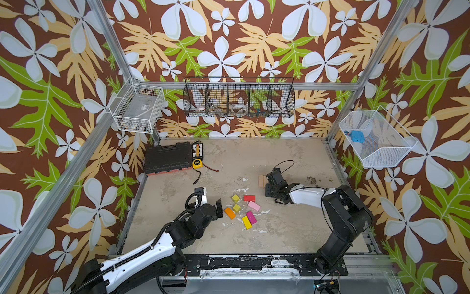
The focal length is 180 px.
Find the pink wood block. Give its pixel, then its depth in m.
(252, 204), 0.922 m
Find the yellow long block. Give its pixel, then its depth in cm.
(247, 222), 87.1 cm
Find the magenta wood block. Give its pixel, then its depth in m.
(252, 219), 0.879 m
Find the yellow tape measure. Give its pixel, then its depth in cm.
(197, 163), 106.7 cm
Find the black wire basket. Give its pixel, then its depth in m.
(215, 97), 1.009 m
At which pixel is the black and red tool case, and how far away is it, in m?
(158, 158), 1.071 m
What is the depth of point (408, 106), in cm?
68.9
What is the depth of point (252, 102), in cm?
101.3
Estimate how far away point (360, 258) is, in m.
0.790
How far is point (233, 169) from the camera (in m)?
1.070
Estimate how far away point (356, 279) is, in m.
0.726
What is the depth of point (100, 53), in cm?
74.1
